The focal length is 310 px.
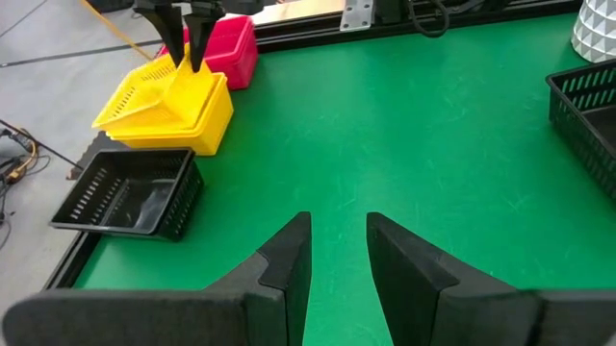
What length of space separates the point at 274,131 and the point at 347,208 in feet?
0.55

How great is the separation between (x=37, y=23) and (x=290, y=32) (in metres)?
5.16

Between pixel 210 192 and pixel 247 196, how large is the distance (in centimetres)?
5.6

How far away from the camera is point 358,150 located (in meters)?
0.38

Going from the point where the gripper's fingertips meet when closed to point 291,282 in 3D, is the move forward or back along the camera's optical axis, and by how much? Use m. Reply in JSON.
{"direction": "back", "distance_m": 0.045}

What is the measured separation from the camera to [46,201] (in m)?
1.86

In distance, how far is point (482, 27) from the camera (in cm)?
45.8

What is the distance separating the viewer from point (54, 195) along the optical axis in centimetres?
187.7

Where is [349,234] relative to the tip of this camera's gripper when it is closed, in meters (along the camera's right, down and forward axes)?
(0.030, 0.041, 0.209)

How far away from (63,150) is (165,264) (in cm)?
238.5

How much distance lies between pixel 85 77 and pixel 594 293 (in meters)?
3.50

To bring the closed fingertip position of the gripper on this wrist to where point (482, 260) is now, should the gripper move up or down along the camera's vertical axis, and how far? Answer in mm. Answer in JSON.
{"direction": "down", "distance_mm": 56}

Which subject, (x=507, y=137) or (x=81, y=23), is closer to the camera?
(x=507, y=137)

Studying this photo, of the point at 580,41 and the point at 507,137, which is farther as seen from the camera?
the point at 580,41

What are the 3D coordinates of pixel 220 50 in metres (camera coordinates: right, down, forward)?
(-0.161, -0.225, 0.556)

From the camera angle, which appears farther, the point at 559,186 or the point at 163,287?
the point at 163,287

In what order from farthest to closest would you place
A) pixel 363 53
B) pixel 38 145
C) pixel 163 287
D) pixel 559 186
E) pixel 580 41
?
pixel 38 145, pixel 363 53, pixel 580 41, pixel 163 287, pixel 559 186

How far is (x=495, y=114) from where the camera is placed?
36.1cm

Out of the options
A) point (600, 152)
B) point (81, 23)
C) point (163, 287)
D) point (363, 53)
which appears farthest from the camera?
point (81, 23)

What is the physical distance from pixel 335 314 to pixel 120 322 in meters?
0.27

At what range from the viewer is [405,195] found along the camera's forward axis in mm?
329

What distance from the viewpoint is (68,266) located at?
368mm

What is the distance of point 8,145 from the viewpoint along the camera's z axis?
2.32 metres

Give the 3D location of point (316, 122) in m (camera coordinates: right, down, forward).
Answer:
(0.007, -0.074, 0.428)

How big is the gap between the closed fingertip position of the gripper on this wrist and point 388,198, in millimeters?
235

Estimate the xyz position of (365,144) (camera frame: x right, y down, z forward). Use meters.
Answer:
(0.067, -0.039, 0.384)

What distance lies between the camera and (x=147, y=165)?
0.41 meters
